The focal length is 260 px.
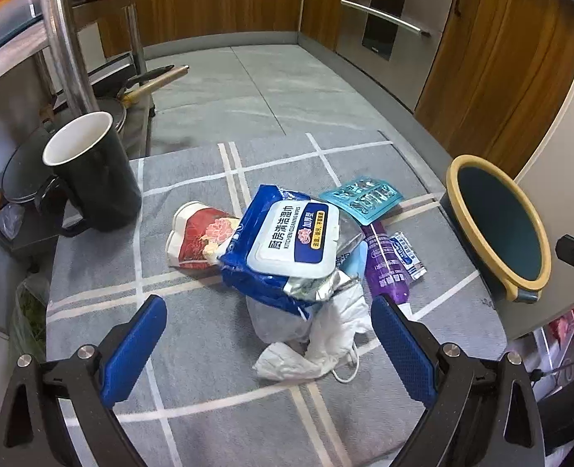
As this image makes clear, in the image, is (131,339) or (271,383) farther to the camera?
(271,383)

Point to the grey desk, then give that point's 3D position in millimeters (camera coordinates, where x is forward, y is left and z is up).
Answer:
(197,372), at (183, 73, -118)

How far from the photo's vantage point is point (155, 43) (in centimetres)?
103.1

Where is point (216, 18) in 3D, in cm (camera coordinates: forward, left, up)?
(104.4, 38.0, 124.3)

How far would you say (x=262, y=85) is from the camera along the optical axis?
0.93m

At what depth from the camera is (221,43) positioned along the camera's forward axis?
1.20 m

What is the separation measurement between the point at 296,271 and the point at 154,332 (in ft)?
0.32

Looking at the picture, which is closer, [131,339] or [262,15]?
[131,339]

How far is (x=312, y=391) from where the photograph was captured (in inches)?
7.33

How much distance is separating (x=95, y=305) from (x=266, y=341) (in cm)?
17.4

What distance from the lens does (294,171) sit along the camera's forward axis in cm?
32.5

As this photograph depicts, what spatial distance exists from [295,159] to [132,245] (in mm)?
232

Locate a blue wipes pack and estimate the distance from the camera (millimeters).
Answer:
(289, 243), 185 millimeters

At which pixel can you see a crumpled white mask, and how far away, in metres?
(330, 330), 0.191 metres

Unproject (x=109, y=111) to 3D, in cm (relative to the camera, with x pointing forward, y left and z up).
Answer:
(38.9, 36.4, 25.3)

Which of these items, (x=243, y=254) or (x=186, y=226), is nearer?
(x=243, y=254)

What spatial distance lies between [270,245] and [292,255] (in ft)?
0.06

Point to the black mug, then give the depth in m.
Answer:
(94, 176), 0.180 m

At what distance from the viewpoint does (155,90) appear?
48.4 cm

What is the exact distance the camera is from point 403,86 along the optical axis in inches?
28.76

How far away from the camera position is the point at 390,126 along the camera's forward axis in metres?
0.86
